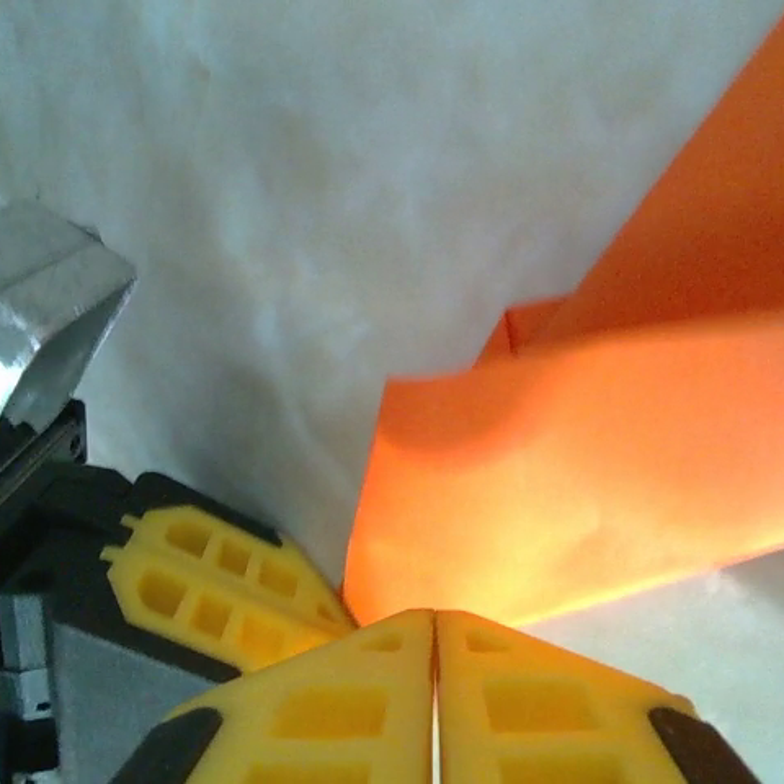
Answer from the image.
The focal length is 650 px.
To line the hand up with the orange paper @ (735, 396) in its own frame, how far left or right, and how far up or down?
The sideways and vertical offset from the gripper's axis to the orange paper @ (735, 396) is 4.3 cm to the right and 3.2 cm up.
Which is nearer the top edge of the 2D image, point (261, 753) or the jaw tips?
The jaw tips are nearer the top of the 2D image than point (261, 753).
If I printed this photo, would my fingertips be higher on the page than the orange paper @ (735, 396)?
No.
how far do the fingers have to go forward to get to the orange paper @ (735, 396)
The fingertips would draw even with the orange paper @ (735, 396) after a forward move of 1.5 cm.
